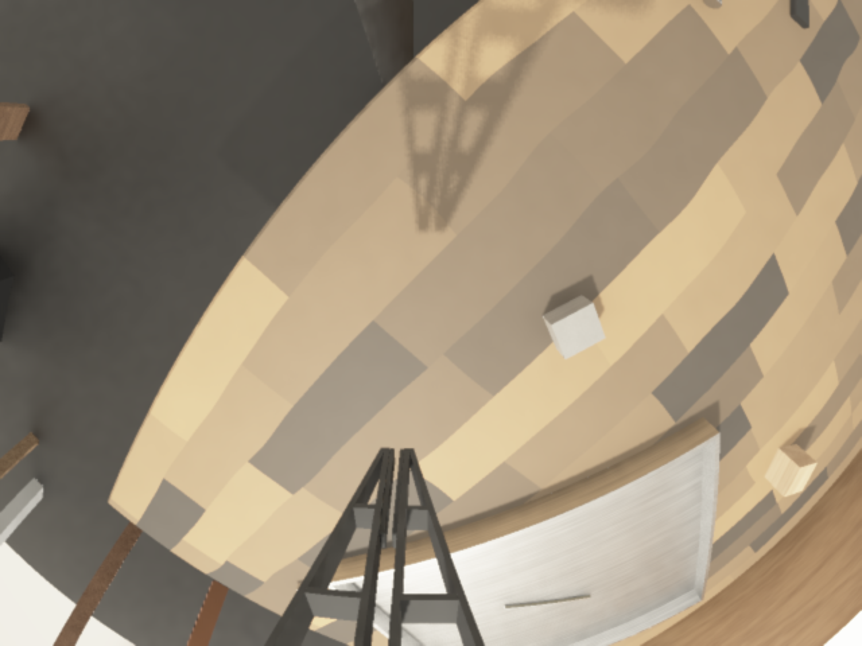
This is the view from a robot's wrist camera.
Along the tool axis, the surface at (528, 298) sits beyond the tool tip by 3.5 inches.
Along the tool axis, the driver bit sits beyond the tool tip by 3.4 inches.
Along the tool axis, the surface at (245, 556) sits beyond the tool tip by 3.3 inches.
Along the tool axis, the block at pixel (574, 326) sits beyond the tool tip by 2.9 inches.
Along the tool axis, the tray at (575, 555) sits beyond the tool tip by 3.5 inches.
